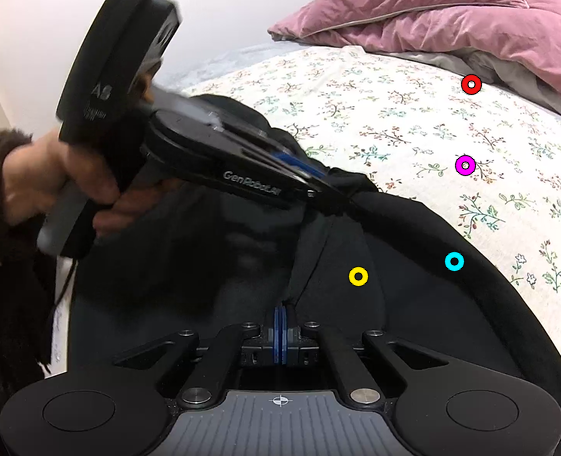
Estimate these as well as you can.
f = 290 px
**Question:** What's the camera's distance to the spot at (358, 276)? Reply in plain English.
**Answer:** Looks like 15.9 centimeters.

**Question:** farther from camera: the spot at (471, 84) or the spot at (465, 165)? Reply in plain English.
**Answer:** My answer is the spot at (471, 84).

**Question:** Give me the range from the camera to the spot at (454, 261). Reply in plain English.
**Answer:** I'd say 16.0 centimeters.

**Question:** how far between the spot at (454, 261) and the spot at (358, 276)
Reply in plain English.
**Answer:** Close to 6.7 centimeters.

